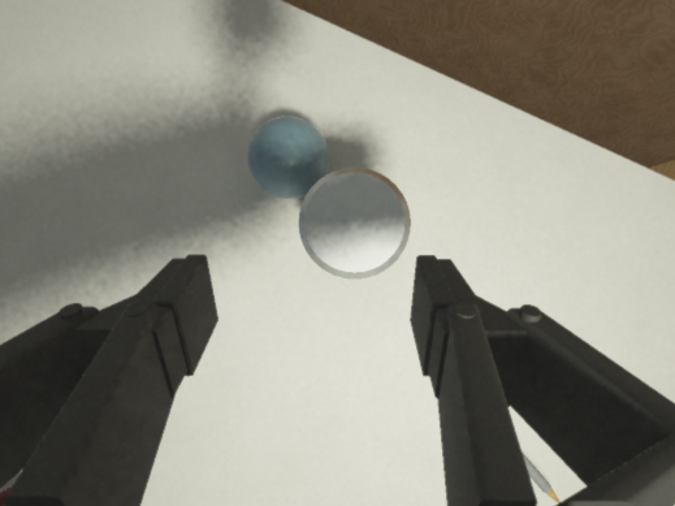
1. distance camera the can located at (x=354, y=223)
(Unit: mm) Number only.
217
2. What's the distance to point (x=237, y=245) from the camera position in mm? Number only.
344
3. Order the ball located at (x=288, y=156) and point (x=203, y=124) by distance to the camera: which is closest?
ball located at (x=288, y=156)
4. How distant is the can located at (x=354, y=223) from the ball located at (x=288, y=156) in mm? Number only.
93
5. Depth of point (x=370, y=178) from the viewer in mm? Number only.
217
